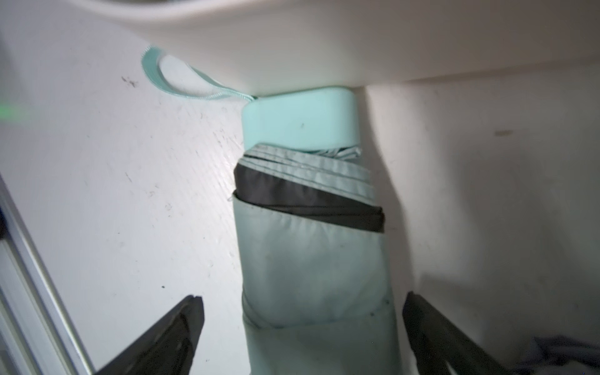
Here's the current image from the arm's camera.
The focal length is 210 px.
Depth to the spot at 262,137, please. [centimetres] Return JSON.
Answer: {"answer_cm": 8.7}
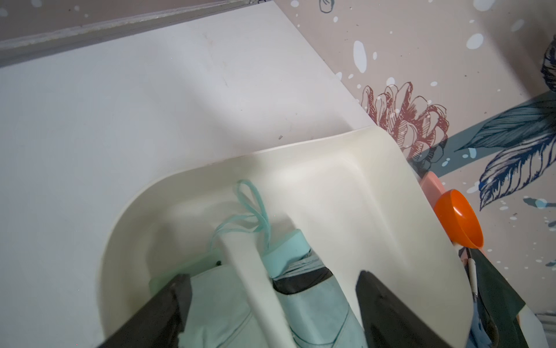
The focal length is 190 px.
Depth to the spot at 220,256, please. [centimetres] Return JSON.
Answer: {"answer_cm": 15.7}
